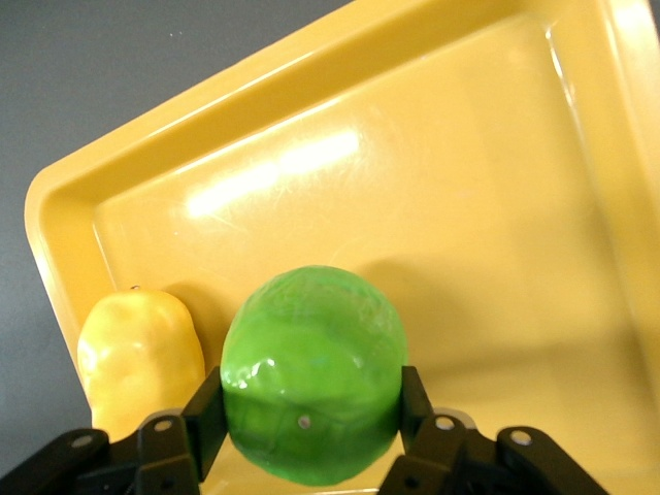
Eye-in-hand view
Query: In this picture, how far from the camera is the apple located at (312,387)? [centimetres]
Result: approx. 12.6 cm
Query: From where the camera stands, is the spot at pixel (109,175) or the spot at pixel (386,66) closer?
Result: the spot at pixel (386,66)
Query: depth check: the spot at pixel (311,306) vs the potato located at (140,356), which is farther
Result: the potato located at (140,356)
Query: How far away from the viewer does the spot at pixel (514,298) sit? [centimetres]
Result: approx. 18.8 cm
